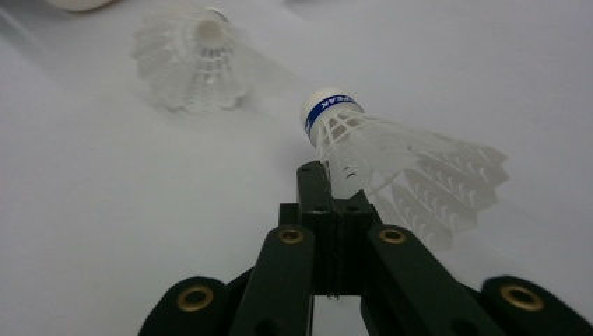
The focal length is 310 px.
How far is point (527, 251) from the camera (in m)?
0.138
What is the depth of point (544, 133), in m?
0.174
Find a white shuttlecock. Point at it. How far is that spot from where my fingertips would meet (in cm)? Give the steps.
Where the fingertips would meet: at (320, 185), depth ≈ 11.2 cm
White shuttlecock: at (186, 53), depth ≈ 21.4 cm
Forward = object depth − fingertip depth = 21.4 − 11.2 = 10.2 cm
Right of the fingertips ≈ -8.6 cm
Down from the fingertips ≈ -8.7 cm
Straight-line distance = √(forward² + right² + down²) = √(10.2² + (-8.6)² + (-8.7)²) = 15.9 cm
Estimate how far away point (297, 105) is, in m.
0.191
